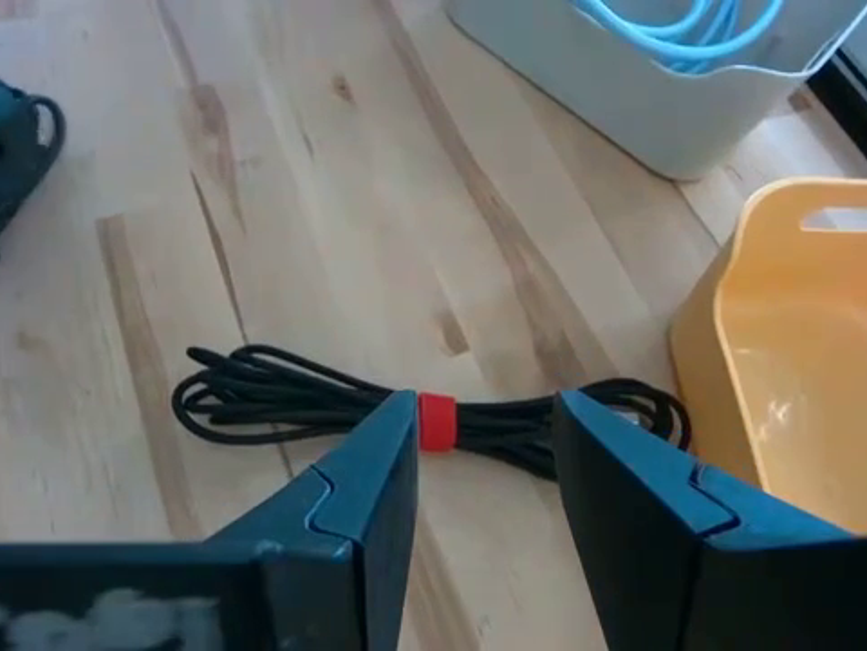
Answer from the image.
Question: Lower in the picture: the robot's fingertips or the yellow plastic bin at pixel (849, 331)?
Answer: the robot's fingertips

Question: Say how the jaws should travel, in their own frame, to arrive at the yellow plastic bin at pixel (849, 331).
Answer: 0.186 metres to the right / 0.048 metres down / 0.166 metres forward

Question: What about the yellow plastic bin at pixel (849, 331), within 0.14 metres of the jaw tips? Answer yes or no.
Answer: no

